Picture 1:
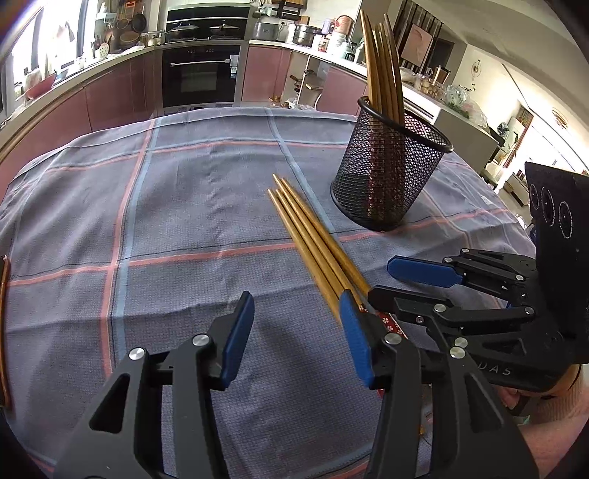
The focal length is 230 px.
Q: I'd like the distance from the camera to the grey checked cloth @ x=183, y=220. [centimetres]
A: 15.9
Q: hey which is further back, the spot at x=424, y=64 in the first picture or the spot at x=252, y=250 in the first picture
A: spot at x=424, y=64 in the first picture
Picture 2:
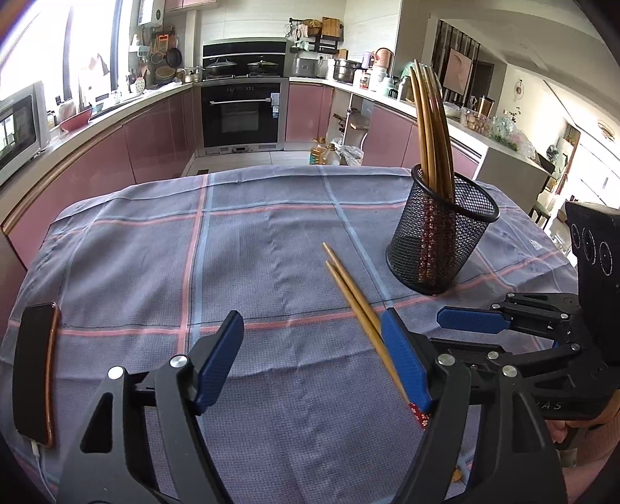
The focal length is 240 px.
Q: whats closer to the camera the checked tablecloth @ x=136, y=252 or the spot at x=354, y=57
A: checked tablecloth @ x=136, y=252
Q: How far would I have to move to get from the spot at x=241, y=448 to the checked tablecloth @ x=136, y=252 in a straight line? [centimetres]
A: 21.0
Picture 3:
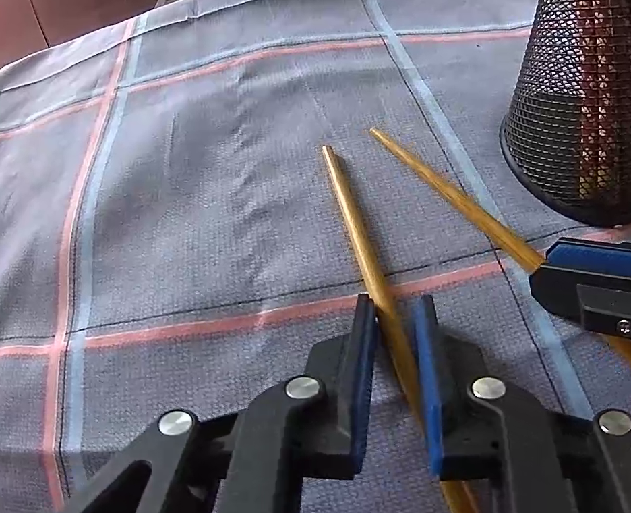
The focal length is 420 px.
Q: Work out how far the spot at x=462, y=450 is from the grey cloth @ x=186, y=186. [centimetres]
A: 14.3
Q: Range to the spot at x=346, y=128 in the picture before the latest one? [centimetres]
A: 163.7
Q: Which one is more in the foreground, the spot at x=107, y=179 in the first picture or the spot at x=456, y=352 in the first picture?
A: spot at x=456, y=352 in the first picture
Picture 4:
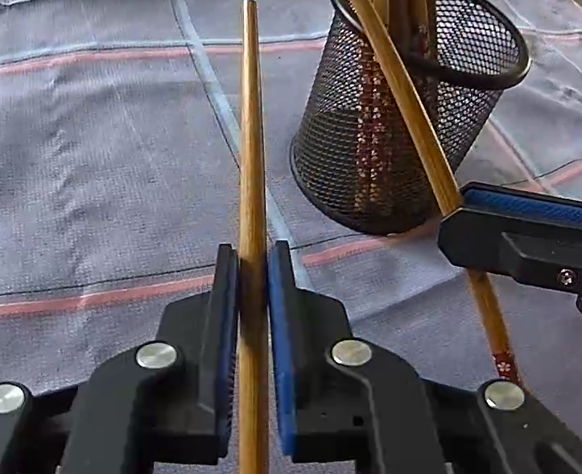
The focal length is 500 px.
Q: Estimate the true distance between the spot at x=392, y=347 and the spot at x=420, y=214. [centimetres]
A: 6.8
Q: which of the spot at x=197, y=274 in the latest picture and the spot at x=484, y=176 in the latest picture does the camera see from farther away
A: spot at x=484, y=176 in the latest picture
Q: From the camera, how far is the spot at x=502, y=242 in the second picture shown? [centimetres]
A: 28.8
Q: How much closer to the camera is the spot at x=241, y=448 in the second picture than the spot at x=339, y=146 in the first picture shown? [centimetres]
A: 18.6
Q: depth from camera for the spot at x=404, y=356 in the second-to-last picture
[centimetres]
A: 12.0
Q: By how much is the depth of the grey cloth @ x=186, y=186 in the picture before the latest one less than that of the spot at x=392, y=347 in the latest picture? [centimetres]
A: 3.6
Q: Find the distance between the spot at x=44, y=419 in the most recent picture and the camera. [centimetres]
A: 7.2
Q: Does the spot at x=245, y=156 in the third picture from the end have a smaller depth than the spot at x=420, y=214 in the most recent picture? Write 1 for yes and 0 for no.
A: 0
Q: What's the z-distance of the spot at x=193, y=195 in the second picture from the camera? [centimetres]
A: 28.4
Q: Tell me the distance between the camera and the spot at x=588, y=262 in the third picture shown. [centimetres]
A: 11.0
